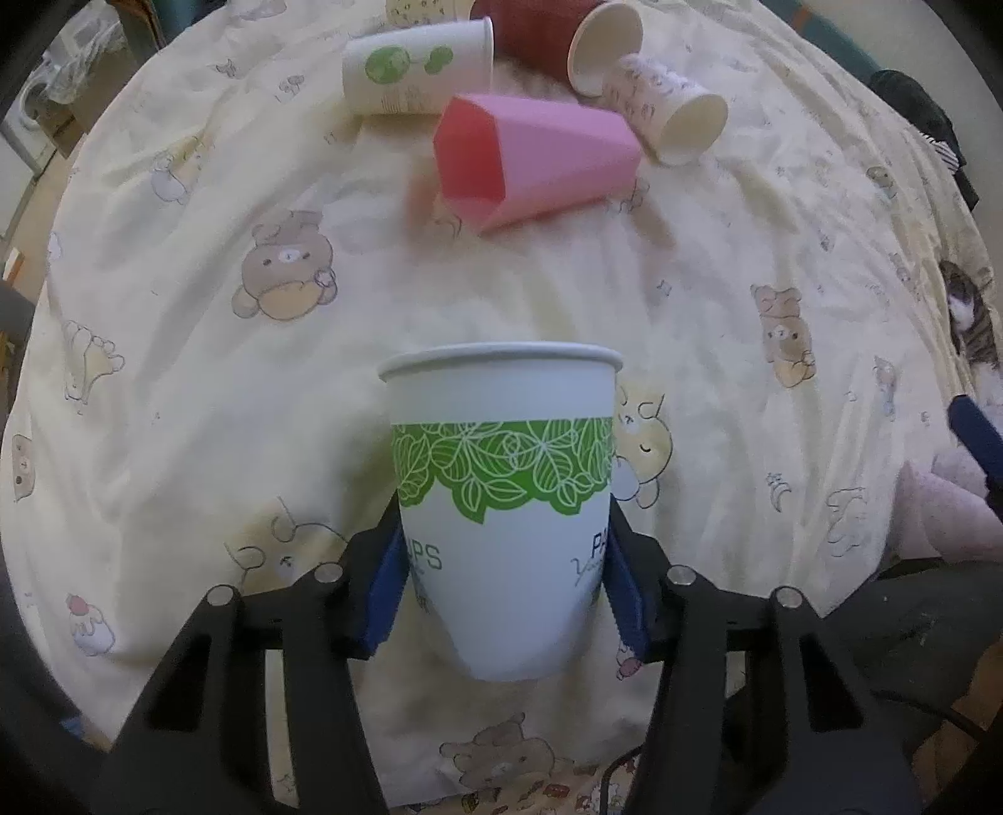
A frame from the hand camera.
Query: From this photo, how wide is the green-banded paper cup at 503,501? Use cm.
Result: ~5.3cm
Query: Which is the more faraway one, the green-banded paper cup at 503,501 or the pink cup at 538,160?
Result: the pink cup
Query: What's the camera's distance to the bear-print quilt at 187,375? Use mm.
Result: ~128mm
